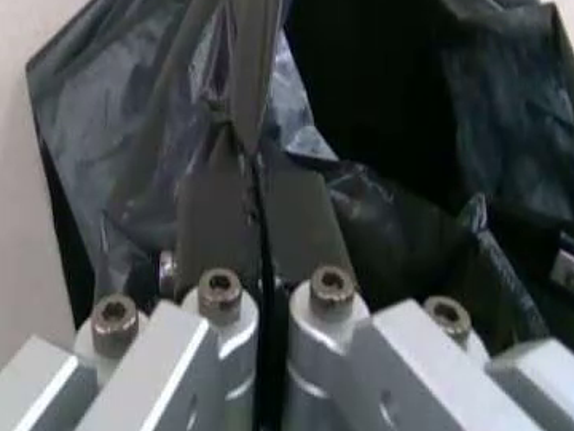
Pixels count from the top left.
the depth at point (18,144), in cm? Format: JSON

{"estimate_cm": 25.0}

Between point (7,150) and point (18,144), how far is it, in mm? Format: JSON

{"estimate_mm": 6}

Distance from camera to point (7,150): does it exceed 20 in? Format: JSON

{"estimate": false}

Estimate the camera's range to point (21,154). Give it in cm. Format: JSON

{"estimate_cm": 25.3}

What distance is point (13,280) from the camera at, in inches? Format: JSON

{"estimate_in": 10.7}

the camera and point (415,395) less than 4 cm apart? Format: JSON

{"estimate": false}

